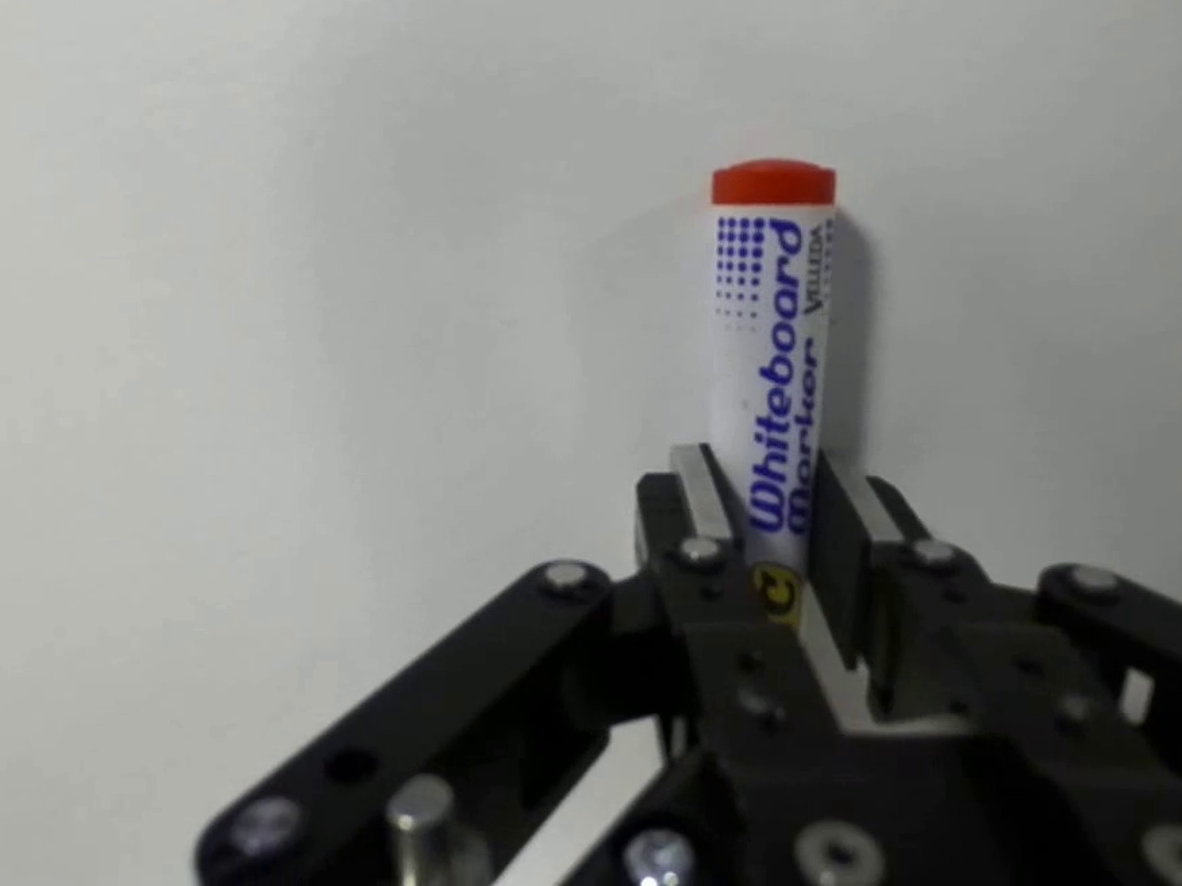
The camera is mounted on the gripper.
Q1. What gripper opening do I need for the marker?
A1. about 18 mm

Q2. From where this photo was taken, how far away is the marker?
A2. about 157 mm

Q3. Tell me how long the marker is, end to end.
A3. about 65 mm

